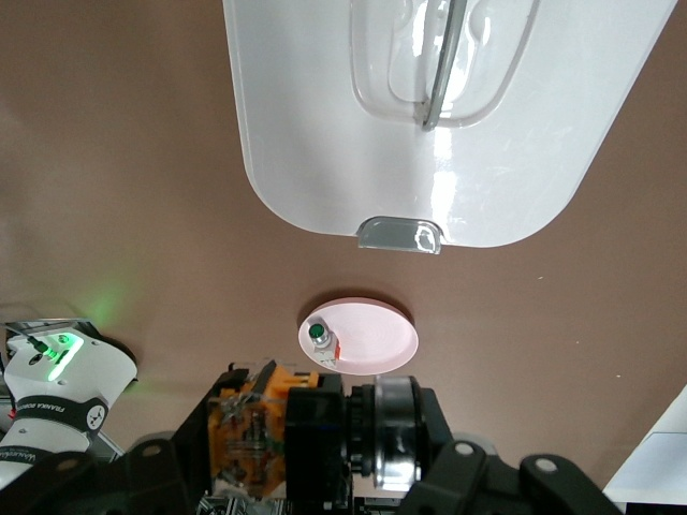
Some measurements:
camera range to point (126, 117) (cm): 43
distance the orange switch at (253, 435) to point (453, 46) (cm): 19
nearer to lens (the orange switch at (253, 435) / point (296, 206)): orange switch at (253, 435)
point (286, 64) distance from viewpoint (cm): 24
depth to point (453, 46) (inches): 8
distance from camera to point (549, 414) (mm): 790
